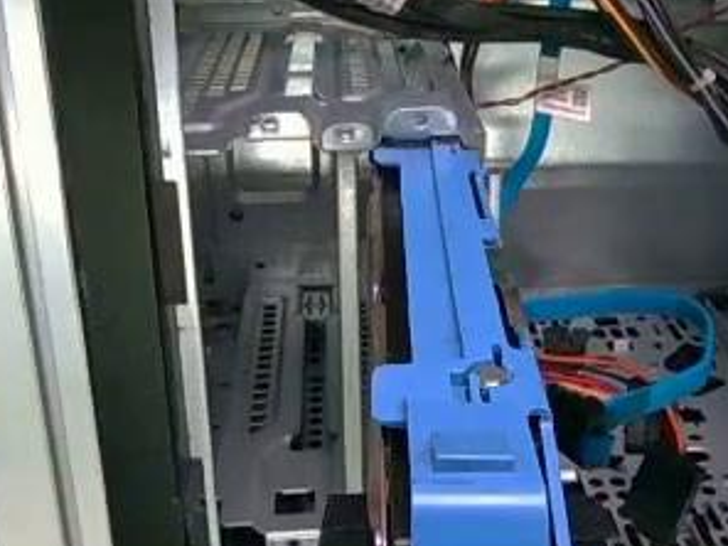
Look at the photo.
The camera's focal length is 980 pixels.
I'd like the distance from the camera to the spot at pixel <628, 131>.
~0.405 m

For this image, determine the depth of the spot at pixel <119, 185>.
~0.220 m

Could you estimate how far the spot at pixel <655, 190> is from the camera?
~0.418 m

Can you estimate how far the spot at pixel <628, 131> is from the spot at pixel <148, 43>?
~0.251 m

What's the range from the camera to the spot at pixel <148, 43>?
~0.212 m

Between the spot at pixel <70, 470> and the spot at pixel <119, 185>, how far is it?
~0.282 m

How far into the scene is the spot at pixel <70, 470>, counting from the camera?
~0.467 m

